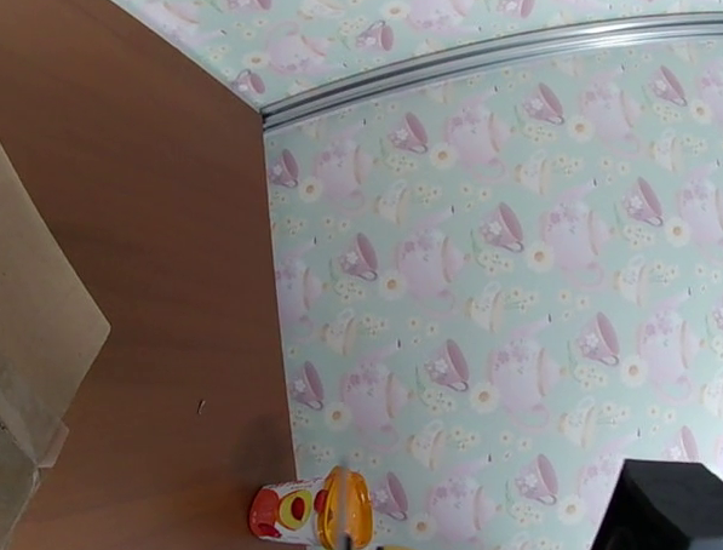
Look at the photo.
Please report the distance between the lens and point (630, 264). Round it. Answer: 23 inches
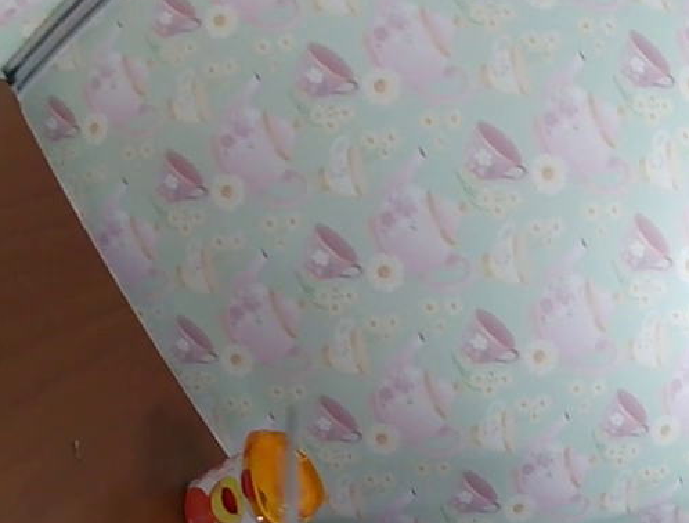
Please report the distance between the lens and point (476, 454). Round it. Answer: 25 inches
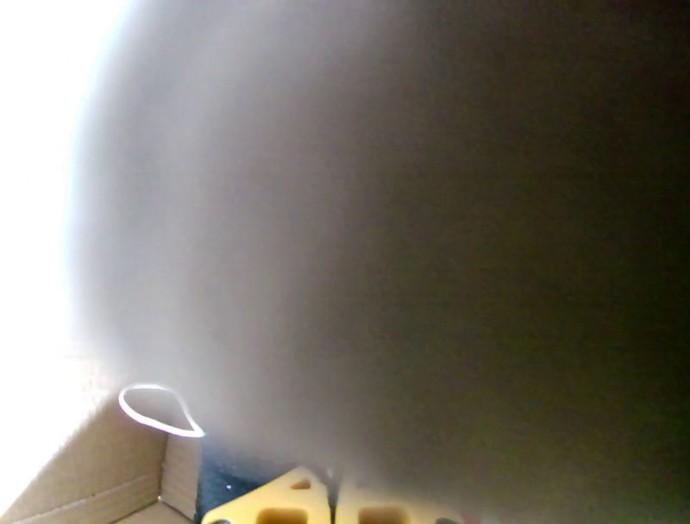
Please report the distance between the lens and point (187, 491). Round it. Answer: 7 inches
